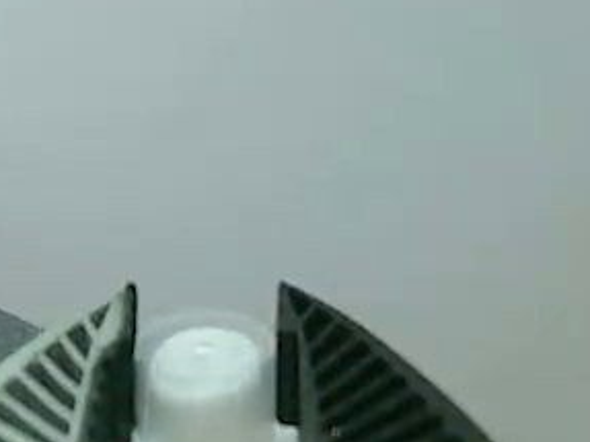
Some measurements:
(1) Judge whether the surface at (535,186) lies more than 0.3 m away from the camera.
Solution: yes
(2) Find the distance between the surface at (17,210) and the surface at (40,89).
Solution: 0.076 m
(3) depth of the surface at (17,210)
Solution: 0.538 m
(4) Measure the straight-line distance from the surface at (112,173) to the surface at (506,95).
Solution: 0.228 m
(5) distance camera the surface at (506,95)
Solution: 0.517 m
(6) depth from camera for the surface at (112,173)
Solution: 0.530 m
(7) Checking: how far is the surface at (438,5) from my camera right now?
Solution: 0.498 m
